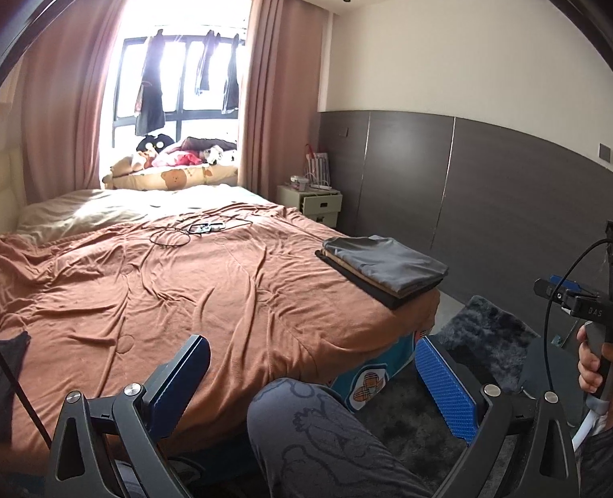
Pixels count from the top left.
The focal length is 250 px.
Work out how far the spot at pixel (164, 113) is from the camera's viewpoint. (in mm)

1692

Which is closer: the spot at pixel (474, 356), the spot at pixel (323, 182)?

spot at pixel (474, 356)

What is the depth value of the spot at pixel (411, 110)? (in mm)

1469

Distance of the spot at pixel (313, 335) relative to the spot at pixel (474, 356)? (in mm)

964

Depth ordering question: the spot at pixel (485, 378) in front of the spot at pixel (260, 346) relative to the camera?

no

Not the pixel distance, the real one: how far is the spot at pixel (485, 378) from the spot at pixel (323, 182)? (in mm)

1927

